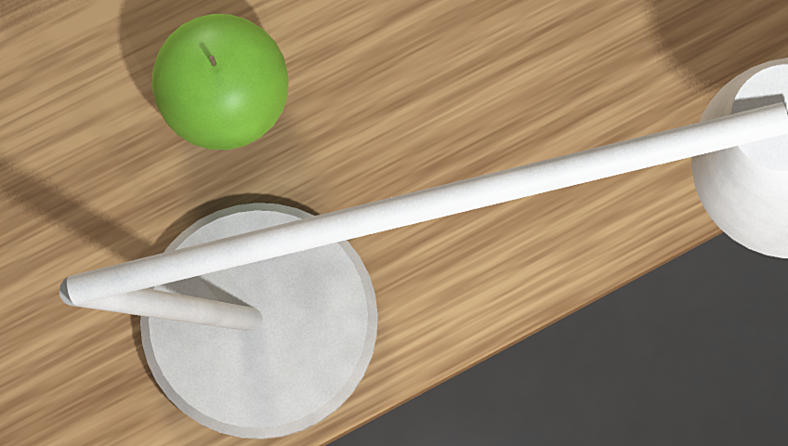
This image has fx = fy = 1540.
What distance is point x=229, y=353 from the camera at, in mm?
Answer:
774 mm
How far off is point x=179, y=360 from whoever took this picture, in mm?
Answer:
773 mm
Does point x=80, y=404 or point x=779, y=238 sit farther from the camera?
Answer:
point x=80, y=404
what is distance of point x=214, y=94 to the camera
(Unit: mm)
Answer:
754 mm
